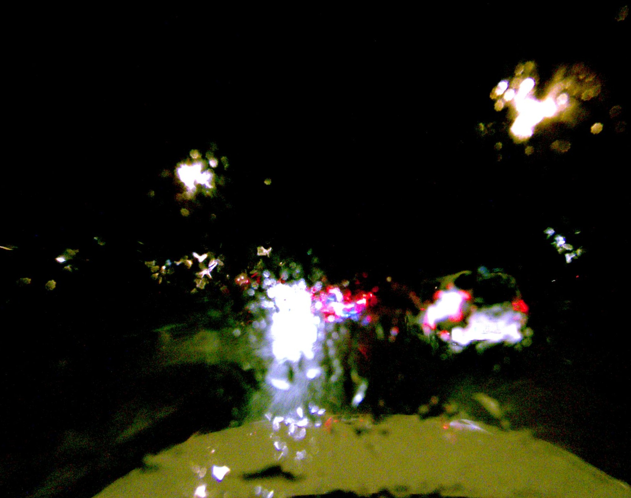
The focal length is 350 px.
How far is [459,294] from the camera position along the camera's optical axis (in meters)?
6.14

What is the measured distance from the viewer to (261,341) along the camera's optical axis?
11.8m

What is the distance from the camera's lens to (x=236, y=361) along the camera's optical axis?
8193 millimetres

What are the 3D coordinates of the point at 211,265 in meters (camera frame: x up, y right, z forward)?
(-1.47, -8.83, 30.91)

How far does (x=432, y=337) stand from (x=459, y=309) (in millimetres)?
1260

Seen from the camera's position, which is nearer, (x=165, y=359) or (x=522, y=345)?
(x=522, y=345)

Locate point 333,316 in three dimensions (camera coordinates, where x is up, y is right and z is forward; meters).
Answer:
(-2.44, 0.64, 12.42)

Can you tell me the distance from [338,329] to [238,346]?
3.55m

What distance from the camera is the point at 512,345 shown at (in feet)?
17.2

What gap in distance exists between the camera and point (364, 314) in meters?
12.3

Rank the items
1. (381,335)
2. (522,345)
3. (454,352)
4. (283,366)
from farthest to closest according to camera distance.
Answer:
(381,335) → (283,366) → (454,352) → (522,345)

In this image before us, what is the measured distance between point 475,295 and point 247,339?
27.9 ft

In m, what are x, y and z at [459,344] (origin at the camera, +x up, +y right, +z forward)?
(-1.69, 2.62, 5.92)

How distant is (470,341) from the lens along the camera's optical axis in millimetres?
5895

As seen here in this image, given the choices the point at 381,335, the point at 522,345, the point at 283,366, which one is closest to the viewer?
the point at 522,345

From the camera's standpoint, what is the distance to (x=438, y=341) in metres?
6.58

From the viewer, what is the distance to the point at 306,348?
9837 mm

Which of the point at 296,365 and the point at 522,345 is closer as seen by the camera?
the point at 522,345

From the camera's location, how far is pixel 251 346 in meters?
10.7

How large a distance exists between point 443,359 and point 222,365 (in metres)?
4.02

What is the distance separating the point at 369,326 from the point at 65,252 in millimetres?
11458

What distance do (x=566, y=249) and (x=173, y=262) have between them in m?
64.3

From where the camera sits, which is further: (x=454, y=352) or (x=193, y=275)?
(x=193, y=275)
